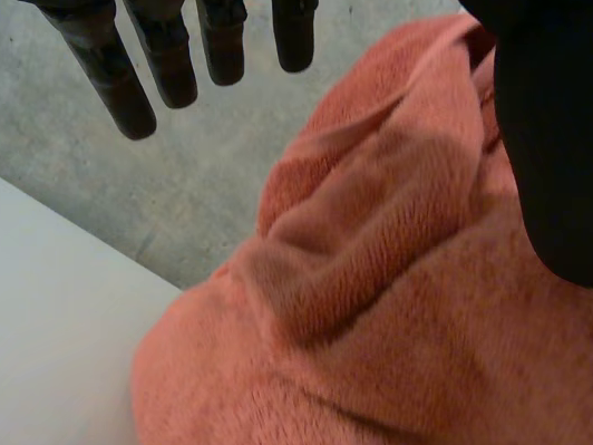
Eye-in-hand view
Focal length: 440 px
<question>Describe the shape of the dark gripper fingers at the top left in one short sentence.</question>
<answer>They are long and narrow with rounded tips.</answer>
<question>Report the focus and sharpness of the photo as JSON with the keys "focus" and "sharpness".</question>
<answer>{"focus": "slightly soft", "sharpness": "low"}</answer>
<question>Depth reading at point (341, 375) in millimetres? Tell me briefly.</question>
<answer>About 130 mm from the camera.</answer>
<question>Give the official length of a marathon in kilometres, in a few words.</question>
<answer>About 42.2 kilometres</answer>
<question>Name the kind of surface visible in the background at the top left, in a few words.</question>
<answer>A mottled grey, concrete-like floor</answer>
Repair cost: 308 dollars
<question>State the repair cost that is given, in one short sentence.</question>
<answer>The repair cost is 308 dollars.</answer>
